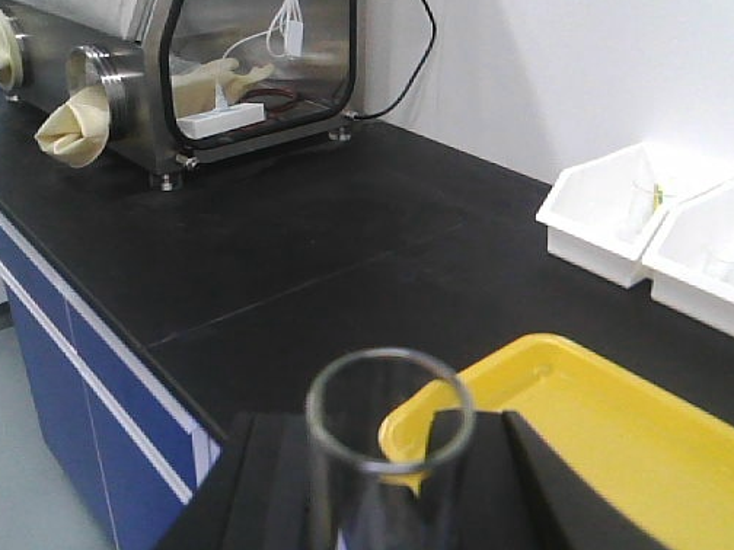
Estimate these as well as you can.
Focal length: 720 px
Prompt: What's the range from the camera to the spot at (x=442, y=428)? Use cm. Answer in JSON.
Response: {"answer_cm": 10.5}

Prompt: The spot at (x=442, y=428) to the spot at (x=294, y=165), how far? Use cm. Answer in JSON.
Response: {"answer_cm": 121.5}

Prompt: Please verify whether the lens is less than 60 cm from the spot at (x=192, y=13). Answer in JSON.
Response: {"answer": false}

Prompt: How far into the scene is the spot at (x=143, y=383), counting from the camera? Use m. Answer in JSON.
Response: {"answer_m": 0.926}

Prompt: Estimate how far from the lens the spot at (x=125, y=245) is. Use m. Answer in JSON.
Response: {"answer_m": 1.006}

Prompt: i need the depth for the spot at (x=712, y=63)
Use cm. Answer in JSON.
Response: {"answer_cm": 97.7}

